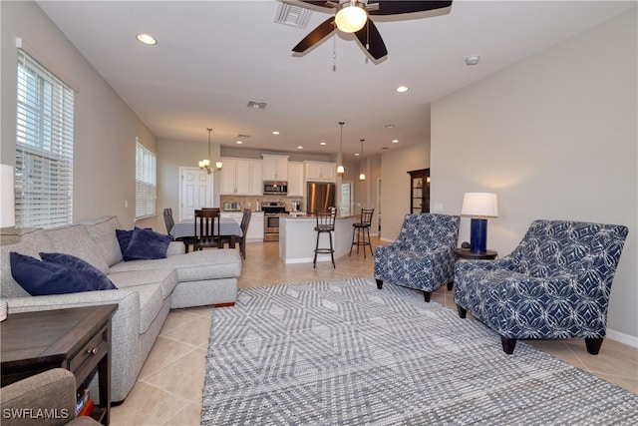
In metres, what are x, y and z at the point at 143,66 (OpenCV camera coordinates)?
(-2.06, -1.71, 3.42)

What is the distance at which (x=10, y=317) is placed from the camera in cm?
131

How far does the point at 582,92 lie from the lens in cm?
275

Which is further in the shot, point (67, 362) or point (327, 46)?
point (327, 46)

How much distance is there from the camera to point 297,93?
4.24 metres

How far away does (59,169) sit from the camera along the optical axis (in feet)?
9.12

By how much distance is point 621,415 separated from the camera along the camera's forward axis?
161cm

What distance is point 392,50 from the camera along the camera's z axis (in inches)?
118

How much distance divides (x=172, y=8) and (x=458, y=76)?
3.18 meters

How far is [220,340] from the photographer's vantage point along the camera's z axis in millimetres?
2393

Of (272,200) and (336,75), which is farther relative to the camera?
(272,200)

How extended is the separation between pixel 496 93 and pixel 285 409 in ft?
13.1

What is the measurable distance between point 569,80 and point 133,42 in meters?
4.32

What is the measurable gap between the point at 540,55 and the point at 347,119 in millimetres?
3024

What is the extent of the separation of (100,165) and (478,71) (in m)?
4.82

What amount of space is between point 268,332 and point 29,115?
266cm

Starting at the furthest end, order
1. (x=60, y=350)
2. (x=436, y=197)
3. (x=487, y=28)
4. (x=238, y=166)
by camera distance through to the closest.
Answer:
(x=238, y=166) > (x=436, y=197) > (x=487, y=28) > (x=60, y=350)

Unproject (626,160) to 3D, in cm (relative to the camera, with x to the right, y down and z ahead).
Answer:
(258, -44, 245)

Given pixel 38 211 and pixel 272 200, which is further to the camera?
pixel 272 200

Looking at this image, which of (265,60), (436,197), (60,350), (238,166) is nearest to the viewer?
(60,350)

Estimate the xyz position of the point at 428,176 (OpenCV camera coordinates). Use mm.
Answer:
(2429, -821, 6500)

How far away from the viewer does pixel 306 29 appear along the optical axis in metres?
2.68

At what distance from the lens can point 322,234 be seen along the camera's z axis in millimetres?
5750
